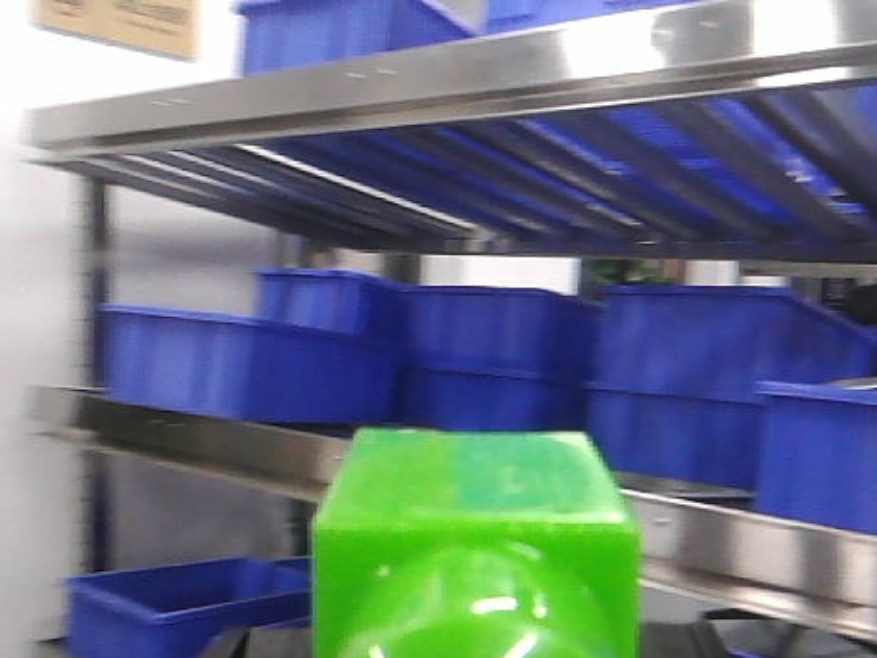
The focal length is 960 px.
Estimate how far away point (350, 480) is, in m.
0.10
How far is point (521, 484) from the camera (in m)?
0.10
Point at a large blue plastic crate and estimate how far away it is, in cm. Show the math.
Position in the image: (225, 365)
Opposite edges: (241, 417), (255, 319)
Apparent size = √((255 − 241)² + (417 − 319)²) = 99 px
Physical size ≈ 16.8 cm
Depth = focal length × physical size ÷ apparent size = 960 × 16.8 ÷ 99 = 162.9 cm
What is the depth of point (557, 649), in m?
0.08
